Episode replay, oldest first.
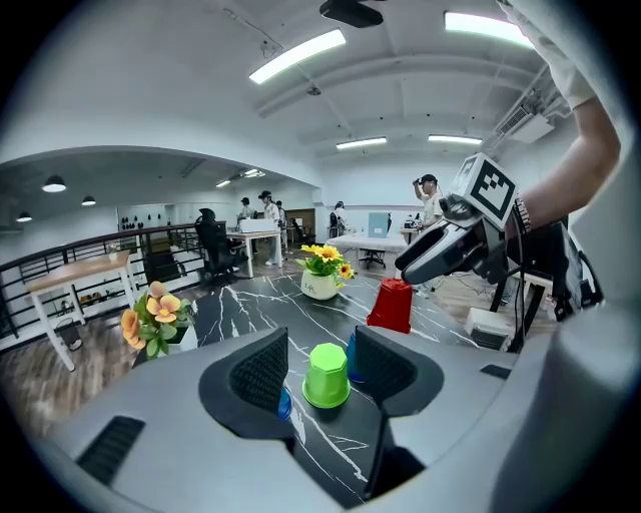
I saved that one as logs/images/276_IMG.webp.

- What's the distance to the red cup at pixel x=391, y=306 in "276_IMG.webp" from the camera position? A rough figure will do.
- 204 mm
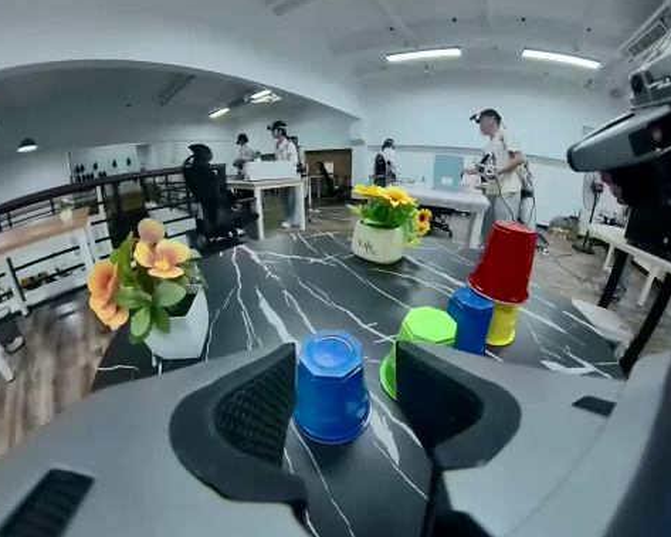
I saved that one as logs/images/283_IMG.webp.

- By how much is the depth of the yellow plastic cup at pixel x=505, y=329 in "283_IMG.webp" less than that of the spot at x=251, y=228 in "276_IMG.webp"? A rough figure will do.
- 2527 mm
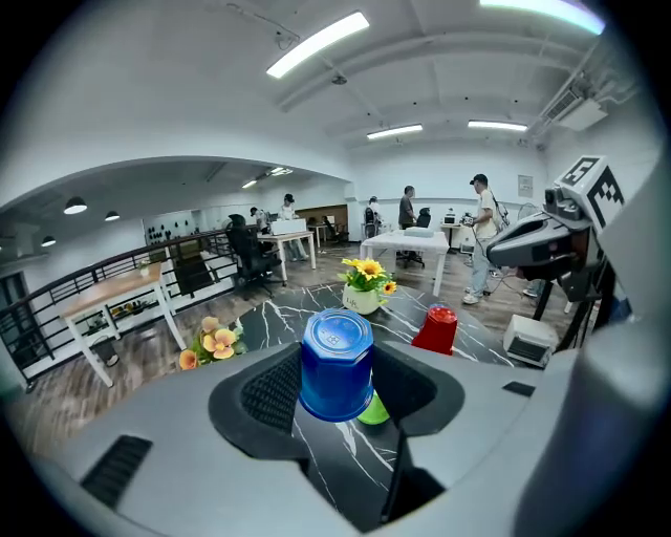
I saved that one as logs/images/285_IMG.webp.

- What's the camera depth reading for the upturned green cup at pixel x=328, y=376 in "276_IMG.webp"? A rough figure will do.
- 156 mm
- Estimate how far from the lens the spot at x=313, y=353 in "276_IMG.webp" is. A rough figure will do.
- 183 mm
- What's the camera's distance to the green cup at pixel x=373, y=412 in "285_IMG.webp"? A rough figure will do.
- 189 mm
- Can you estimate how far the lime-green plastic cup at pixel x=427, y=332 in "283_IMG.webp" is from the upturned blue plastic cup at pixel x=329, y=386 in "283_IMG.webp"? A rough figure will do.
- 92 mm
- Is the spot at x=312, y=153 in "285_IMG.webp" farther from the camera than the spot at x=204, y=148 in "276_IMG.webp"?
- Yes
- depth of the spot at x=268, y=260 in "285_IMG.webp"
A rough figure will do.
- 2248 mm
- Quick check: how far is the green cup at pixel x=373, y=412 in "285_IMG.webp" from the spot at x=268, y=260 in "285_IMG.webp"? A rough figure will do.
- 2333 mm
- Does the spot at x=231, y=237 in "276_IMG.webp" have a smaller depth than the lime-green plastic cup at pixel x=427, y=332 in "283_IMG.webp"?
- No
